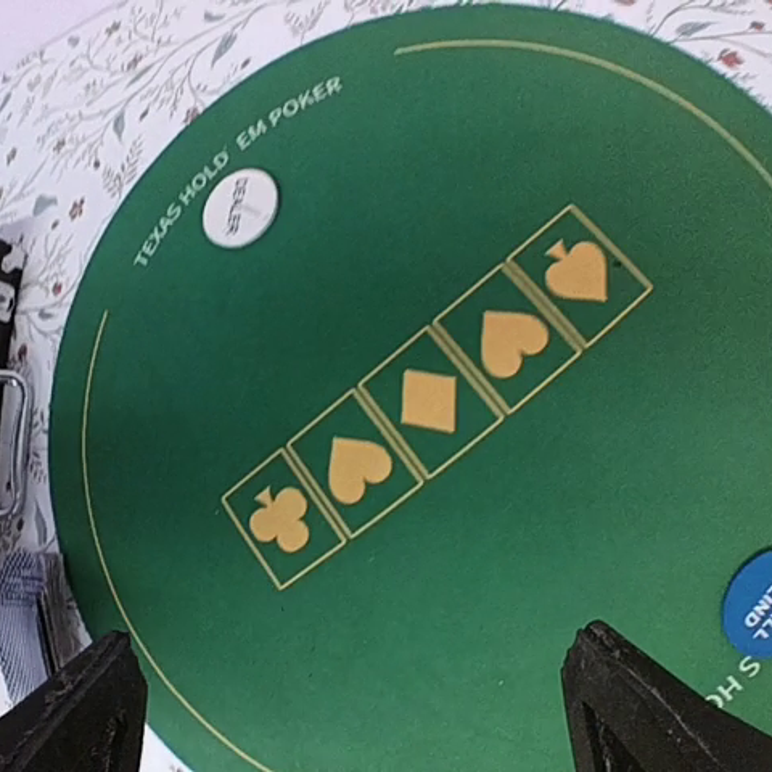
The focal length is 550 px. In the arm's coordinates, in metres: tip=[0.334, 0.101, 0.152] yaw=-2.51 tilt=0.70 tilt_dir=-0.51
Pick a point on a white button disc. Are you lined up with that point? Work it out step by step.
White button disc: at (240, 208)
Going straight down, the gripper lands at: (461, 558)
Gap right in the picture ~ -0.110 m
Gap up in the picture ~ 0.186 m
Picture right, in the arm's axes = (cos(yaw), sin(yaw)) = (cos(-2.51), sin(-2.51)) = (-0.807, -0.590)
Picture up, in the arm's axes = (-sin(yaw), cos(yaw)) = (0.590, -0.807)
Move = gap right * picture right + gap up * picture up = -0.110 * (-0.807, -0.590) + 0.186 * (0.590, -0.807) = (0.199, -0.085) m
New position = tip + move = (0.334, 0.101) + (0.199, -0.085) = (0.533, 0.016) m
Length of the move = sqrt(0.199**2 + (-0.085)**2) = 0.216 m
Lined up (within 0.02 m)? 0.216 >= 0.02, so no
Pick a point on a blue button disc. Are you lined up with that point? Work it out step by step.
Blue button disc: at (771, 599)
Going straight down, the gripper lands at: (461, 558)
Gap right in the picture ~ 0.142 m
Gap up in the picture ~ -0.028 m
Picture right, in the arm's axes = (cos(yaw), sin(yaw)) = (cos(-2.51), sin(-2.51)) = (-0.807, -0.590)
Picture up, in the arm's axes = (-sin(yaw), cos(yaw)) = (0.590, -0.807)
Move = gap right * picture right + gap up * picture up = 0.142 * (-0.807, -0.590) + (-0.028) * (0.590, -0.807) = (-0.131, -0.061) m
New position = tip + move = (0.334, 0.101) + (-0.131, -0.061) = (0.203, 0.040) m
Length of the move = sqrt((-0.131)**2 + (-0.061)**2) = 0.145 m
Lined up (within 0.02 m)? 0.145 >= 0.02, so no
